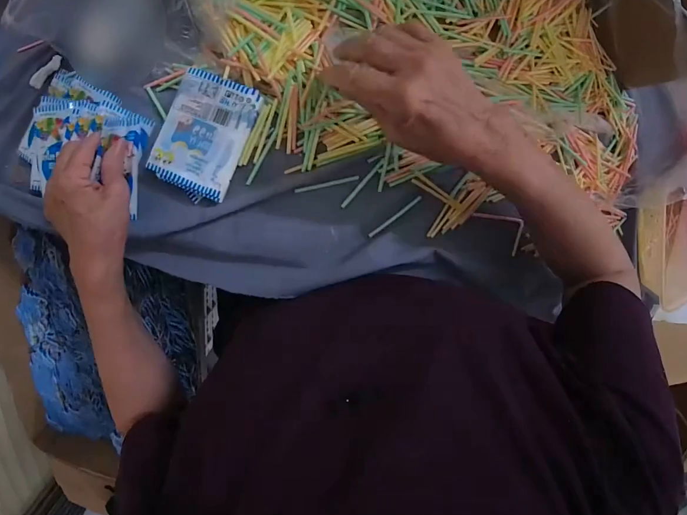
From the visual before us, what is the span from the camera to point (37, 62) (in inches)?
10.54

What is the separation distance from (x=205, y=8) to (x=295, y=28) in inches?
3.28

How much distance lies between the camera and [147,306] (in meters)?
0.51

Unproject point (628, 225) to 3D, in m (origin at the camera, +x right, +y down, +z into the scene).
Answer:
(0.384, -0.033, 0.376)

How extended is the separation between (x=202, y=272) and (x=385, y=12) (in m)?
0.32

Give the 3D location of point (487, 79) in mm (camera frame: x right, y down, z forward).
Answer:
(148, -174, 311)

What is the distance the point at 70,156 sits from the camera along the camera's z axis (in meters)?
0.23

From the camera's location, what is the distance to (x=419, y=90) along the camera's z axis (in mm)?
206

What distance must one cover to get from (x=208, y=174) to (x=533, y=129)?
0.33m

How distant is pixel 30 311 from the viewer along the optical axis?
542 mm

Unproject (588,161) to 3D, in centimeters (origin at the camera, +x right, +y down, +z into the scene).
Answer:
(29.1, -10.5, 34.7)

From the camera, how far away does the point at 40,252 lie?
1.759 feet

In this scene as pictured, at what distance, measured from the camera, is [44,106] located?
0.25 metres

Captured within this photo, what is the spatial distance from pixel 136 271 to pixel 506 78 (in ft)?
1.84

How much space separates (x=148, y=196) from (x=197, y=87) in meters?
0.12

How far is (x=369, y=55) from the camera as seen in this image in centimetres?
21.7

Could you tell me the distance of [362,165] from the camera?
33.3 centimetres

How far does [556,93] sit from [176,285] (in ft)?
1.85
